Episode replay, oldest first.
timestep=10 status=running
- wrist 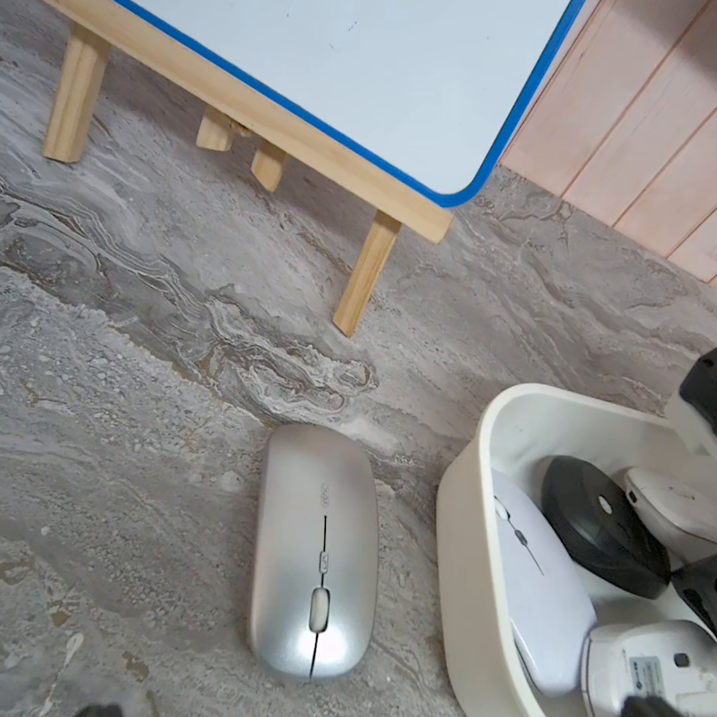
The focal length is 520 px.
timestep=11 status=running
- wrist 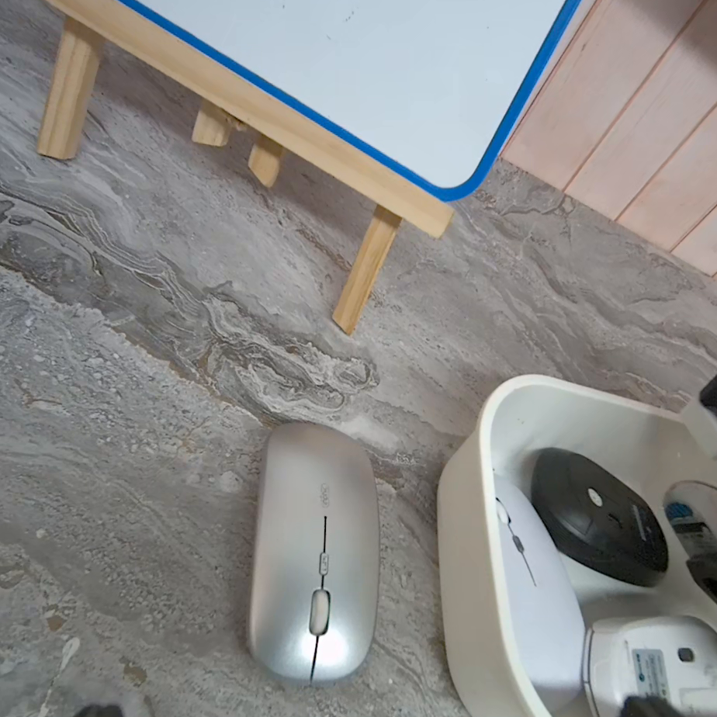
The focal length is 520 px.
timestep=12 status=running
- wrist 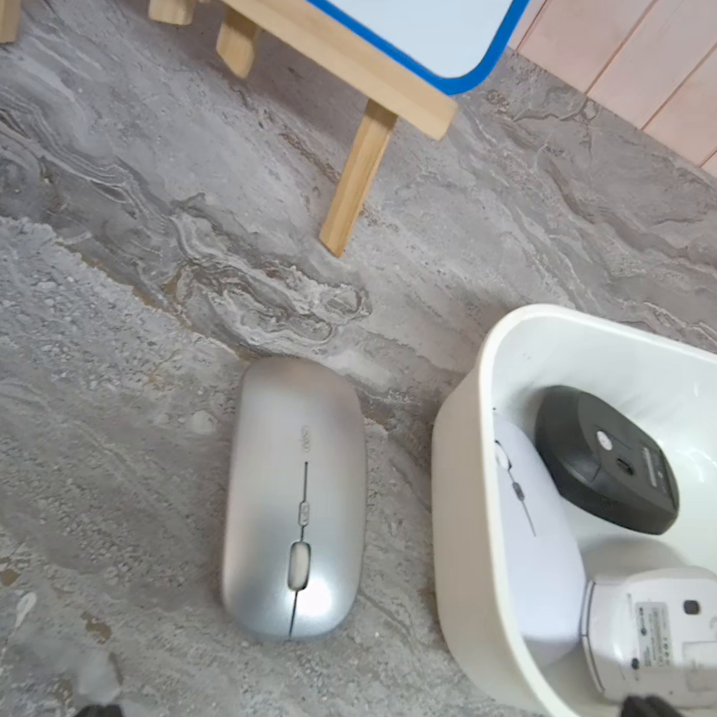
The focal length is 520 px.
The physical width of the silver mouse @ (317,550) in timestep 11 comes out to 54 mm.
